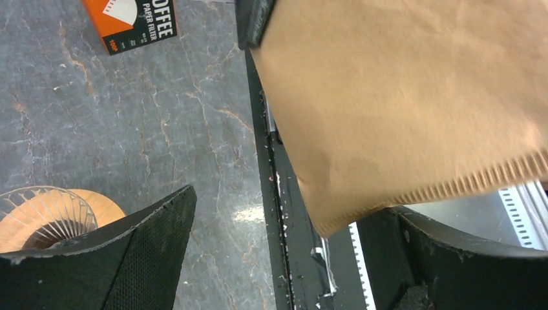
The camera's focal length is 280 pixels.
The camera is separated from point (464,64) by 0.080 meters.
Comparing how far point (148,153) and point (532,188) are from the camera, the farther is point (532,188).
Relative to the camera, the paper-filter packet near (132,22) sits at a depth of 0.476 meters.
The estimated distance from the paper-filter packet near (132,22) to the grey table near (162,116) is 0.169 meters.
